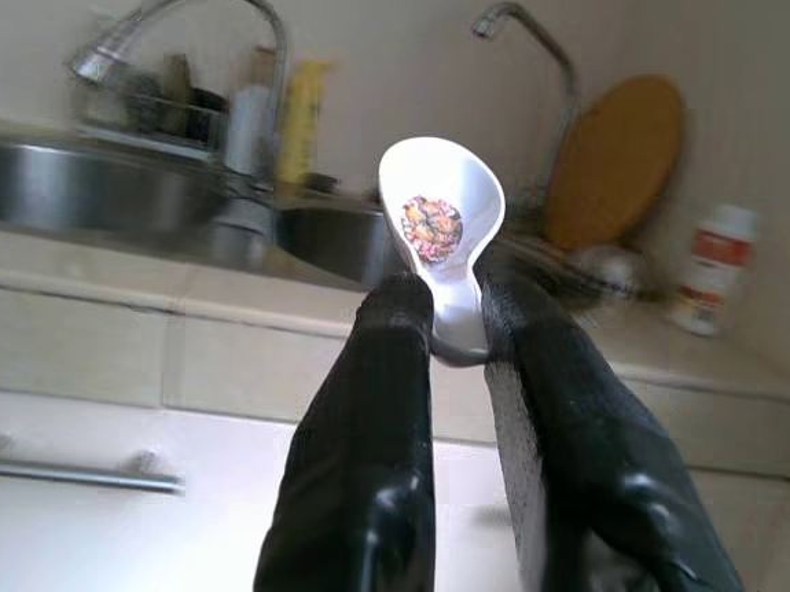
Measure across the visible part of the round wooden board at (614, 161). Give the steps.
Actual span ≈ 27.7 cm
Endpoints: (568, 249), (660, 77)
Apparent span = √((660 − 568)² + (249 − 77)²) = 195 px
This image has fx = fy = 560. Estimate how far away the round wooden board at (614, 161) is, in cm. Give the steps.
Depth = focal length × actual span / apparent span = 560 × 27.7 / 195 = 79.5 cm
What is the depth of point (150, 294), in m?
0.36
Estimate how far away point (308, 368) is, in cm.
38.8
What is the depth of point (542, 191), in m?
0.89
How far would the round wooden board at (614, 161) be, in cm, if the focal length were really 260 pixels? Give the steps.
Depth = focal length × actual span / apparent span = 260 × 27.7 / 195 = 36.9 cm
